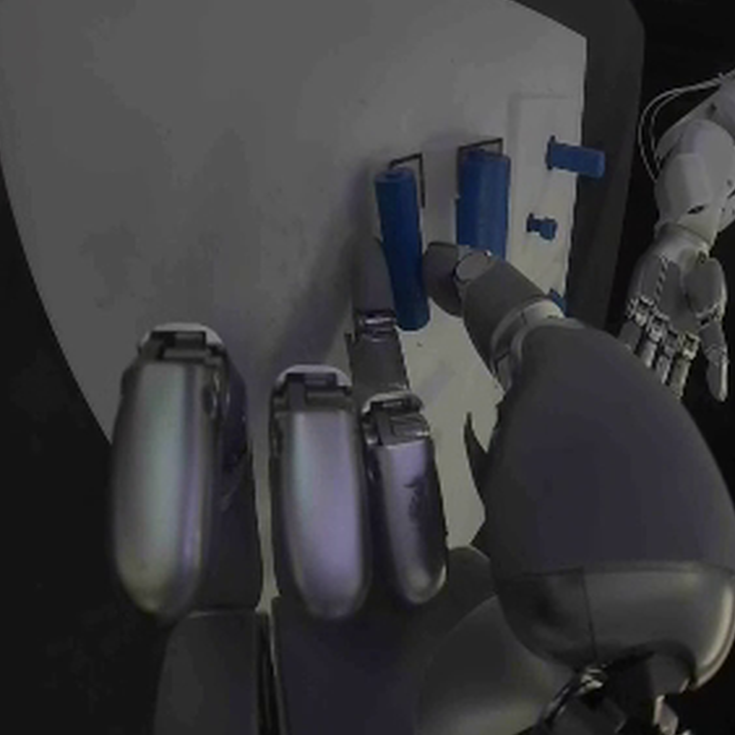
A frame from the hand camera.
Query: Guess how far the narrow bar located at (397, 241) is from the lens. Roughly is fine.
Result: 13 centimeters or so.
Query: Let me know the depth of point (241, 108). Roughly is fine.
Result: Maybe 9 centimeters.
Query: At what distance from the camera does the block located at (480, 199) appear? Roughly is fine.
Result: About 14 centimeters from the camera.
